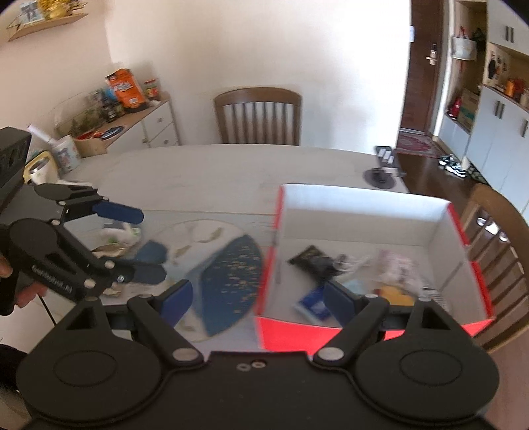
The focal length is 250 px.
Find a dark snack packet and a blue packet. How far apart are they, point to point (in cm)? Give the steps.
Dark snack packet: pixel (311, 256), depth ~ 35.8 cm
Blue packet: pixel (314, 304), depth ~ 31.7 cm
Difference in the image plane ~ 6.1 cm
Depth difference = 35.8 - 31.7 = 4.1 cm
Distance = sqrt(difference in the image plane**2 + depth difference**2) = sqrt(6.1**2 + 4.1**2) = 7.3 cm
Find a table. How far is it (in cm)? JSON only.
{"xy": [237, 176], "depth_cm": 57.8}
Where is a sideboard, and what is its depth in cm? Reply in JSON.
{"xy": [139, 126], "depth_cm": 98.7}
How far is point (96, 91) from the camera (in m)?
0.965
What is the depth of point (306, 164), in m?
0.600
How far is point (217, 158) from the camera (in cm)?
65.1
